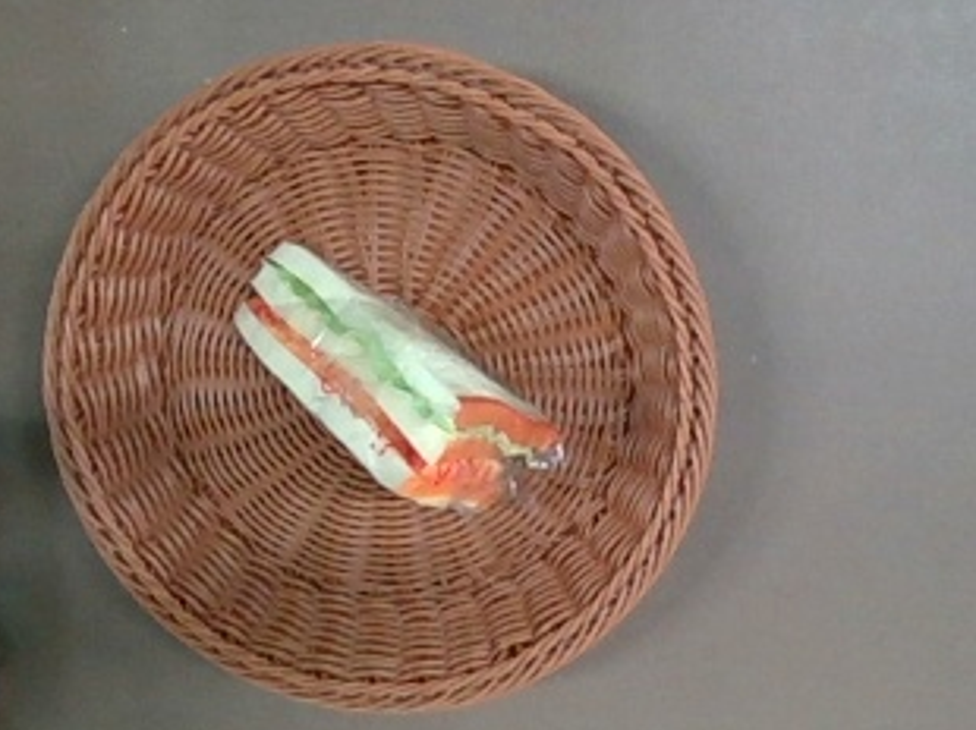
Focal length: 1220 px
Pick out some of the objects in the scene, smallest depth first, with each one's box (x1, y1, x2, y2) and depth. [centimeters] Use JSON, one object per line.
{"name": "wrapped sandwich", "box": [236, 242, 564, 510], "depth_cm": 46.4}
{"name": "round wicker basket", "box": [44, 44, 718, 711], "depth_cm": 55.4}

